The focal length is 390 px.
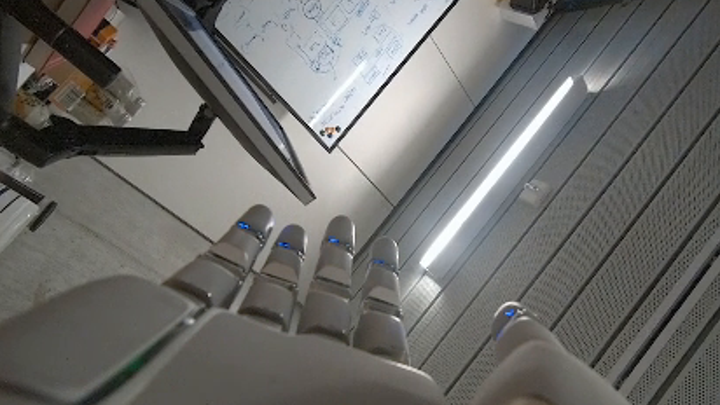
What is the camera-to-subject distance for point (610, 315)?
4.010 feet

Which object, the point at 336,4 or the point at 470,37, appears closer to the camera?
the point at 336,4

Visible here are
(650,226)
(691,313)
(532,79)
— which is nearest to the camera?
(691,313)

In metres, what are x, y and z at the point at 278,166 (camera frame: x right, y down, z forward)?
(-0.129, -0.051, 0.661)

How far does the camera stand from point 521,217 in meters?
1.758

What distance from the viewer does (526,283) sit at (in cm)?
154.2

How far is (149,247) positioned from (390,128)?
4.681 feet

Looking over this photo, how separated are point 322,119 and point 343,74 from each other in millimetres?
240

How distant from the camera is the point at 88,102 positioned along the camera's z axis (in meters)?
1.432

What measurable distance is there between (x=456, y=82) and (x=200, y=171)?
158.2 cm

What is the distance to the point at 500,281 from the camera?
164.7 centimetres

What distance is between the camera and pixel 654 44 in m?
1.754

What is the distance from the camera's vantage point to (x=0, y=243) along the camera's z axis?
750 mm

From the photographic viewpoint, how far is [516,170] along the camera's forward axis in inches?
77.34

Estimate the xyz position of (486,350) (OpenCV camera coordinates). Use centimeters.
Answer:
(52.9, 56.7, 151.1)

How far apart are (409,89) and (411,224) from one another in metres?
0.755

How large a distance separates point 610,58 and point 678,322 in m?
1.360

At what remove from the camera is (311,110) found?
2.103 meters

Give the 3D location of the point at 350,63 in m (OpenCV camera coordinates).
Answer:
(-0.034, -0.653, 2.087)

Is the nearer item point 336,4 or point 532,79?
point 336,4

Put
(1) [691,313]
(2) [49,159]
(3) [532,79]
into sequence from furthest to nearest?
(3) [532,79] → (1) [691,313] → (2) [49,159]

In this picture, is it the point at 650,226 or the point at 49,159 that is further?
the point at 650,226

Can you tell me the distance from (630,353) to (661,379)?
0.355 ft
